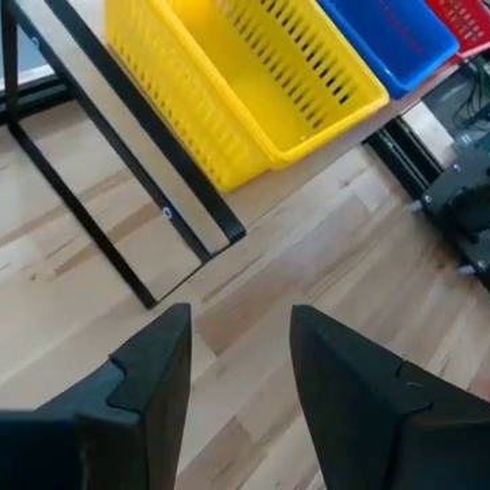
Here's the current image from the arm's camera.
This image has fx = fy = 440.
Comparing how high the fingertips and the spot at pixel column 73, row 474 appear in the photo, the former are higher.
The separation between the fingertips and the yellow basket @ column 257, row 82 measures 24 cm.
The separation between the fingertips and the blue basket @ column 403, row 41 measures 37 cm.
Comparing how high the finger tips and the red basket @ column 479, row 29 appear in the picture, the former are lower.
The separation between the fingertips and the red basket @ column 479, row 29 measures 41 cm.
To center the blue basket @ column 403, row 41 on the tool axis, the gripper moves 16 cm to the right and 10 cm up.
